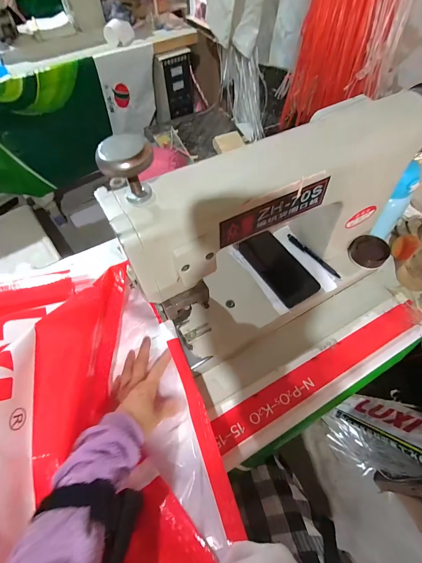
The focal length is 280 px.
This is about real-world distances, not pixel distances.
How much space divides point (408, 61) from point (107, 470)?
44.00 inches

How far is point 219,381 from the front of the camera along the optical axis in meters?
0.47

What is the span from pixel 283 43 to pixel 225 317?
113.3cm

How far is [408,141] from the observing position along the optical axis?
1.433ft

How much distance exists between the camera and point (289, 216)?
0.39 m

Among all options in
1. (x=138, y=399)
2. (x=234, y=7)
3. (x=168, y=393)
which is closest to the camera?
(x=138, y=399)

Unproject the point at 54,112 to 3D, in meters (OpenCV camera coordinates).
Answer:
(-0.657, -0.698, 1.275)

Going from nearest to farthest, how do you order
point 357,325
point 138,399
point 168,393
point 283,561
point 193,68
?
point 283,561
point 138,399
point 168,393
point 357,325
point 193,68

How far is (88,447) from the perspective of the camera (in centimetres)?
30.0

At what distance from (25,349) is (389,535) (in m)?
1.17

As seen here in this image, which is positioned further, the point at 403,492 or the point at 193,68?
the point at 193,68

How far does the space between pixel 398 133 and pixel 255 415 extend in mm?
485

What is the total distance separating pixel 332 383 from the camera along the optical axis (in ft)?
1.51

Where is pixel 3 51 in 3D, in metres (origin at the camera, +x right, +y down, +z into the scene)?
(-0.771, -0.845, 1.155)

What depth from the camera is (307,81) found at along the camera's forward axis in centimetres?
87.4

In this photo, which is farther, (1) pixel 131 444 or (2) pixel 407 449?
(2) pixel 407 449

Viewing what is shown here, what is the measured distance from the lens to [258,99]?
1.27 m

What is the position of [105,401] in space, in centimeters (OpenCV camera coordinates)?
(-16.2, 18.8, 42.6)

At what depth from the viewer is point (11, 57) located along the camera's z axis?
1176mm

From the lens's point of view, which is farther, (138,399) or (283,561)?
(138,399)

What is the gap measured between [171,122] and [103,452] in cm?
154.2

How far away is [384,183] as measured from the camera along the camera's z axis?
47.8cm

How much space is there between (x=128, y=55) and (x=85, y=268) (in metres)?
1.11
